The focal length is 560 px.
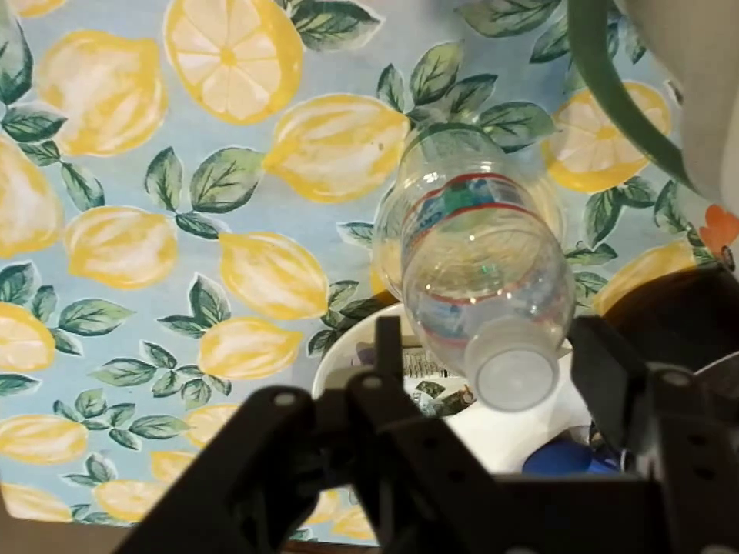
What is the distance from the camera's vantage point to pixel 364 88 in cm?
33.6

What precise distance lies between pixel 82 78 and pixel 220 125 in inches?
3.09

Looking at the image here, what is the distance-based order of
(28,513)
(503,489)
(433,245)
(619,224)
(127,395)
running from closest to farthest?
(503,489), (433,245), (619,224), (127,395), (28,513)

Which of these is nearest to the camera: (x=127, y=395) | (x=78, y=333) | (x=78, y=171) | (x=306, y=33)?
(x=306, y=33)

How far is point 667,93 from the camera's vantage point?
339 millimetres

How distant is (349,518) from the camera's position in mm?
619

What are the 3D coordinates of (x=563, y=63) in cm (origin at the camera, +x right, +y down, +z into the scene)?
(11.4, -12.6, 32.9)

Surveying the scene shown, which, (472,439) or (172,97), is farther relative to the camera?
(472,439)

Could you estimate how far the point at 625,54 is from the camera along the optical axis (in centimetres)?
32.6

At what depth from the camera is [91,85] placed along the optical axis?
333 millimetres

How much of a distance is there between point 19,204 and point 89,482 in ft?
1.03

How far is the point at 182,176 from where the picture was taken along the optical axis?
36.6cm

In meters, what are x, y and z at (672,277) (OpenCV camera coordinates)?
(0.230, 0.000, 0.420)

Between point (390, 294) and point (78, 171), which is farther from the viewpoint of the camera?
point (390, 294)

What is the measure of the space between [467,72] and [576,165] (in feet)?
0.32

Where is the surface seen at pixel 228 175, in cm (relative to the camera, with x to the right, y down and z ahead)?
(-9.1, -6.6, 36.7)

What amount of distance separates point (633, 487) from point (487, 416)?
35.3cm

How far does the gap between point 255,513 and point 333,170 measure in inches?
11.57

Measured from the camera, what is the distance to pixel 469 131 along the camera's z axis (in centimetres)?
32.7

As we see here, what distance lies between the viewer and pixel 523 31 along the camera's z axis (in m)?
0.32

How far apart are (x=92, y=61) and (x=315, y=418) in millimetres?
294

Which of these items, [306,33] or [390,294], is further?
[390,294]

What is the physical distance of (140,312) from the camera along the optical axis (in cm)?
43.4
